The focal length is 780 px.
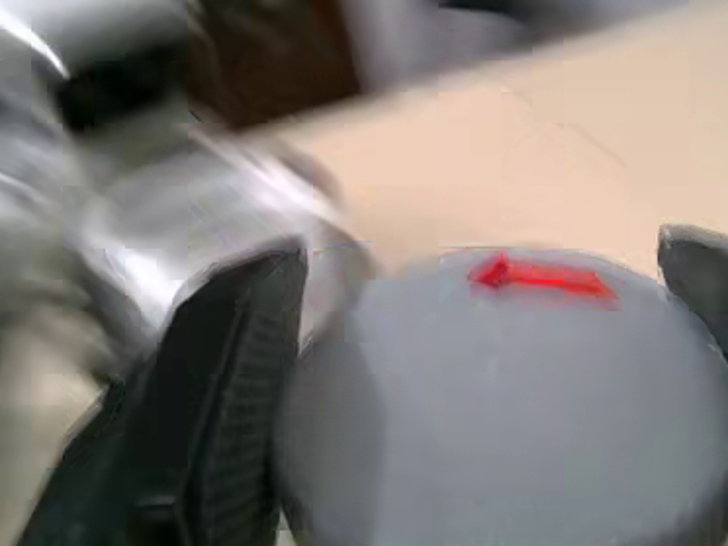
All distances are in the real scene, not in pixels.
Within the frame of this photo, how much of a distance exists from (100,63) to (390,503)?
159mm

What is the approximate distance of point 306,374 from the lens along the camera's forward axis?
0.088 metres

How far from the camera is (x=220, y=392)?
0.068 meters

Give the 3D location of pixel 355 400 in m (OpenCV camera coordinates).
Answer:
(-0.001, 0.013, 0.082)

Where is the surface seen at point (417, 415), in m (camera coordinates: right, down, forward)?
(0.005, 0.014, 0.079)

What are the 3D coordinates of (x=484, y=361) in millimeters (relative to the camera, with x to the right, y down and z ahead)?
(13, 9, 83)

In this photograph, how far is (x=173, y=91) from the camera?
20.9 centimetres

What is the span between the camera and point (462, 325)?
8.8 centimetres

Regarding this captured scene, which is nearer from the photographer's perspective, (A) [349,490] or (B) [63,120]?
(A) [349,490]

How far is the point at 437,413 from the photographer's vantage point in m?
0.079

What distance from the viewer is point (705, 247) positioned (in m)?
0.089

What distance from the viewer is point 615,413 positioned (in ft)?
0.245

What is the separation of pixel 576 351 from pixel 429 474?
0.022 metres

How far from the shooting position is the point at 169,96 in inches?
8.27

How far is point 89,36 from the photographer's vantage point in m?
0.190

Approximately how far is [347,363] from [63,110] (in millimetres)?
143

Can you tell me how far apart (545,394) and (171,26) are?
0.510 feet

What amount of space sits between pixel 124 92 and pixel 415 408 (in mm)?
154

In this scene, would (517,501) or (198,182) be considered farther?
(198,182)

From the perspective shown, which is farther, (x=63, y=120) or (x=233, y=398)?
(x=63, y=120)
